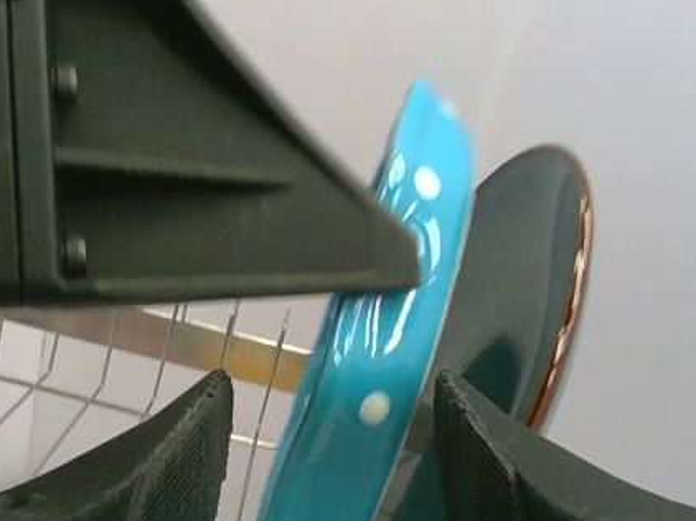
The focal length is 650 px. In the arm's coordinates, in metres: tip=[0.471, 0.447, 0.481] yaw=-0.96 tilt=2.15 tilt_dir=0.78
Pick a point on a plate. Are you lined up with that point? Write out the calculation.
Plate: pixel (366, 366)
Spot straight below the gripper: (330, 382)
Gap right in the picture ≈ 0.006 m
Gap up in the picture ≈ -0.007 m (as if seen from straight overhead; perspective puts the point's pixel above the landing spot)
Picture right, in the arm's axes = (cos(yaw), sin(yaw)) = (cos(-0.96), sin(-0.96)) = (0.574, -0.819)
Picture up, in the arm's axes = (-sin(yaw), cos(yaw)) = (0.819, 0.574)
Move = gap right × picture right + gap up × picture up = 0.006 × (0.574, -0.819) + (-0.007) × (0.819, 0.574) = (-0.002, -0.009) m
Target = tip + move = (0.471, 0.447) + (-0.002, -0.009) = (0.469, 0.438) m
Distance to move = √((-0.002)² + (-0.009)²) = 0.009 m
Lined up (within 0.02 m)? 0.009 < 0.02, so yes
